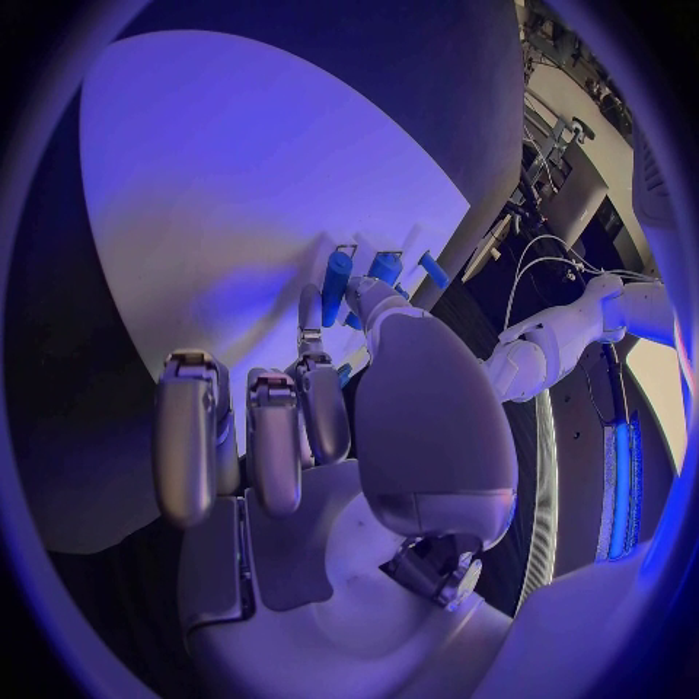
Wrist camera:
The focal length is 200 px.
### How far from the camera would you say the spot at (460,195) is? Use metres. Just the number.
0.20

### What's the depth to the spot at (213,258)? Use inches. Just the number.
3

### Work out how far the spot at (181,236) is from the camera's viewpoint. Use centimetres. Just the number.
6

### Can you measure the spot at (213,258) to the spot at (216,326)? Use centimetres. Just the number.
4

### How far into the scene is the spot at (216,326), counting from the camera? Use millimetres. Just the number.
99

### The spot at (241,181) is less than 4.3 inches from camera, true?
yes

